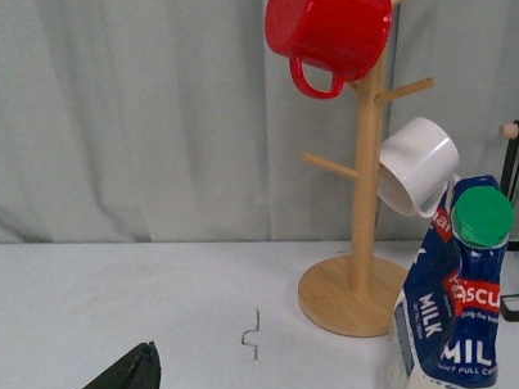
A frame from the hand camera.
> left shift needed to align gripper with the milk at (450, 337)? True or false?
false
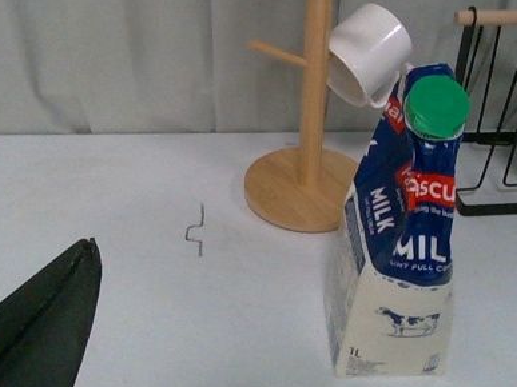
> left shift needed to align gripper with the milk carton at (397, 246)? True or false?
false
